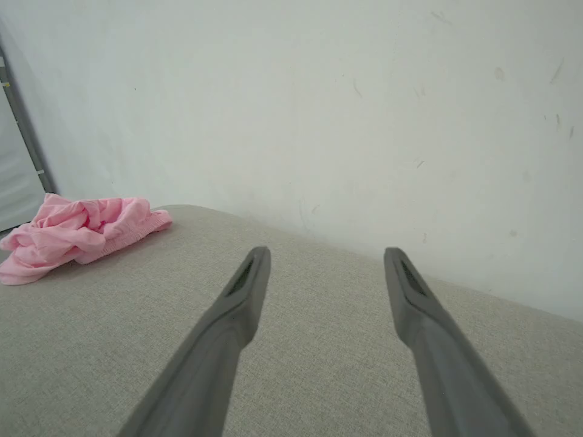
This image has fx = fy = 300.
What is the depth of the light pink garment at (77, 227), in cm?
41.1
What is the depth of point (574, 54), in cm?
31.8
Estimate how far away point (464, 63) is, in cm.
37.9
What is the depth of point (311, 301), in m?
0.337
